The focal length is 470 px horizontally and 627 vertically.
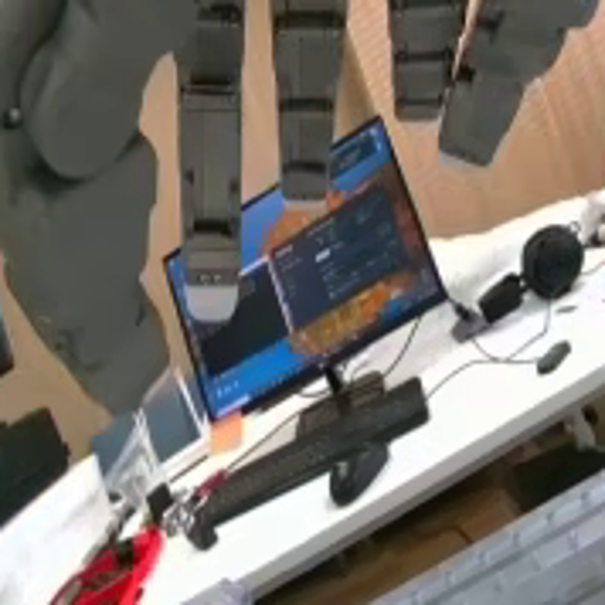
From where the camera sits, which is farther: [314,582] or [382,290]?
[314,582]

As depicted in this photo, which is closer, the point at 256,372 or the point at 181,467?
the point at 256,372

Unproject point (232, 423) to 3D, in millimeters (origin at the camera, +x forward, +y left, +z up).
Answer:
(997, 151, -195)

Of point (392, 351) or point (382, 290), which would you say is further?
point (392, 351)

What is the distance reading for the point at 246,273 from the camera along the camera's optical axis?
1026 mm

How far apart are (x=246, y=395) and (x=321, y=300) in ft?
0.74

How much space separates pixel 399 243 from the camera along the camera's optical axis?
3.167ft

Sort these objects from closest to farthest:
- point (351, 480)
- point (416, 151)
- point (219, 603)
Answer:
point (219, 603), point (351, 480), point (416, 151)

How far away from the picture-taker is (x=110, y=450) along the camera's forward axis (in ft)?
8.25

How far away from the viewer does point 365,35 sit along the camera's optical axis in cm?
251.4

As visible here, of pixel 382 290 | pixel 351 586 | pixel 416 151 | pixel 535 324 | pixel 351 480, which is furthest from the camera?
pixel 416 151

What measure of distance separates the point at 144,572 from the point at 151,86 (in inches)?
93.72

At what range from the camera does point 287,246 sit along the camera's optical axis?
1.01m

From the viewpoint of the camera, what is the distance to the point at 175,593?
663 millimetres

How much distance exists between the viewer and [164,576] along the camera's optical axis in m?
0.73

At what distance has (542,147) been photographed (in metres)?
2.51

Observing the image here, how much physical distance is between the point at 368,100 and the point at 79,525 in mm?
2111

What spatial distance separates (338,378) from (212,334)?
0.29 m

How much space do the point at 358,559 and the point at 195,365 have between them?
1213 mm

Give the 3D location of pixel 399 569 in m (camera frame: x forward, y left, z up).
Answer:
(1.724, -0.353, -0.737)

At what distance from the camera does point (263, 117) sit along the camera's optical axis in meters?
2.67

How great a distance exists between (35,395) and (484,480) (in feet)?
8.01

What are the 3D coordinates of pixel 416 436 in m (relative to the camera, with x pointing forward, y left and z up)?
(0.707, -0.170, -0.152)
